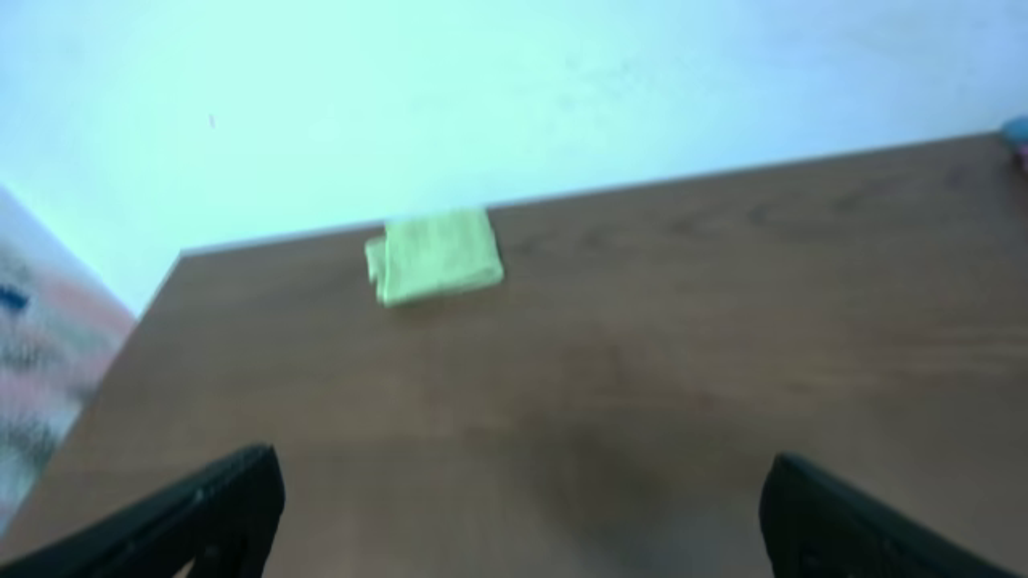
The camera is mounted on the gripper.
Question: how long is the green cloth at x=434, y=257 actually, not in the image
Answer: around 6.1 inches

Question: Give me the range from the camera to the green cloth at x=434, y=257.
Answer: around 24.7 inches

